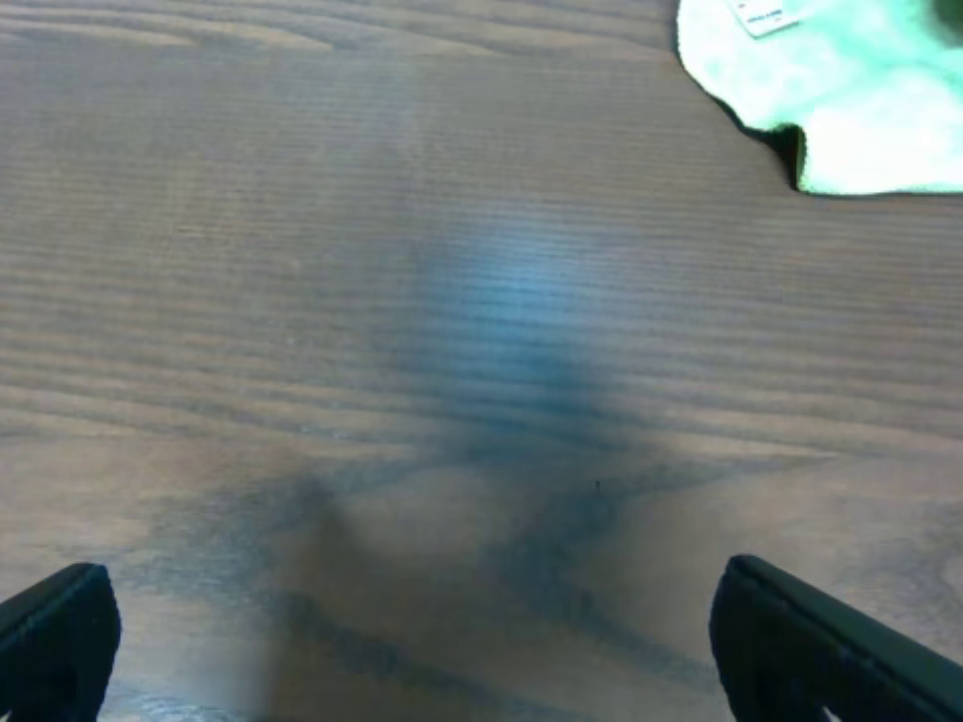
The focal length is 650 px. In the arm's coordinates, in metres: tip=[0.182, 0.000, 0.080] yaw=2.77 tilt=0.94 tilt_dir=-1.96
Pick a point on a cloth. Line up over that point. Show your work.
Cloth: at (899, 101)
Where the gripper would land: (387, 642)
Offset right in the image ≈ 0.209 m
Offset up in the image ≈ 0.209 m
Image right, in the arm's axes = (cos(yaw), sin(yaw)) = (cos(2.77), sin(2.77)) = (-0.932, 0.363)
Image up, in the arm's axes = (-sin(yaw), cos(yaw)) = (-0.363, -0.932)
Move = offset right · image right + offset up · image up = 0.209 · (-0.932, 0.363) + 0.209 · (-0.363, -0.932) = (-0.271, -0.119) m
Goal = tip + move = (0.182, 0.000) + (-0.271, -0.119) = (-0.089, -0.119) m
Distance to move = √((-0.271)² + (-0.119)²) = 0.296 m
Already lined up (within 0.02 m)? 0.296 ≥ 0.02, so no
